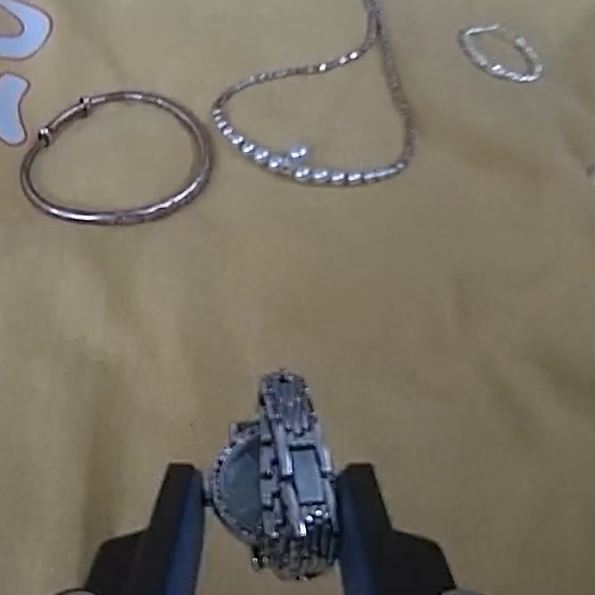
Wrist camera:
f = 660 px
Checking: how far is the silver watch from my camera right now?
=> around 11.5 centimetres
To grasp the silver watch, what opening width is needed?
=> around 2.2 centimetres
